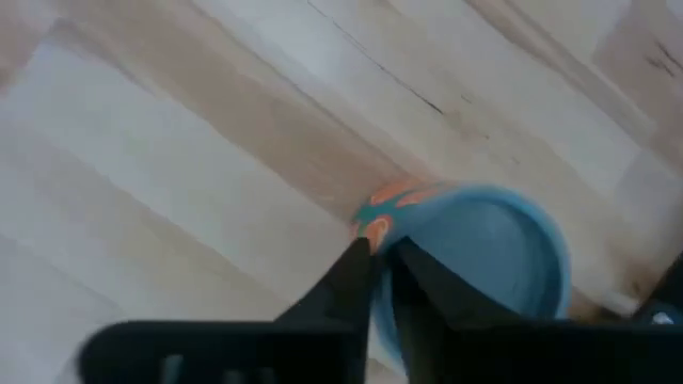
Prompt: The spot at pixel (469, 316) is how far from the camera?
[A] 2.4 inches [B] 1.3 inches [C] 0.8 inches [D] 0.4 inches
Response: A

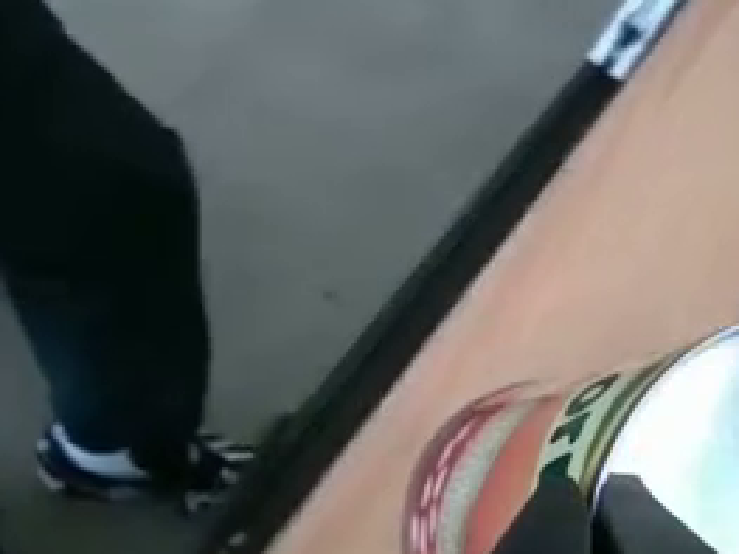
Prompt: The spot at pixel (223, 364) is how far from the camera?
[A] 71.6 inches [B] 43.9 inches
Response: B

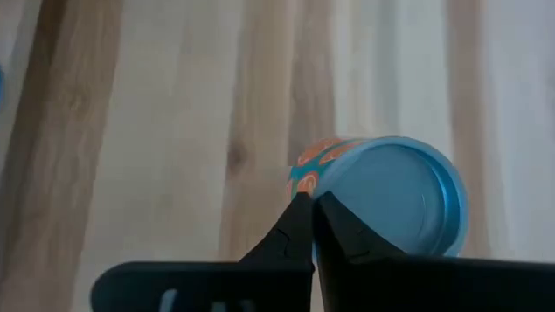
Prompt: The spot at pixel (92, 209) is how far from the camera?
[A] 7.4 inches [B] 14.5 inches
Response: A

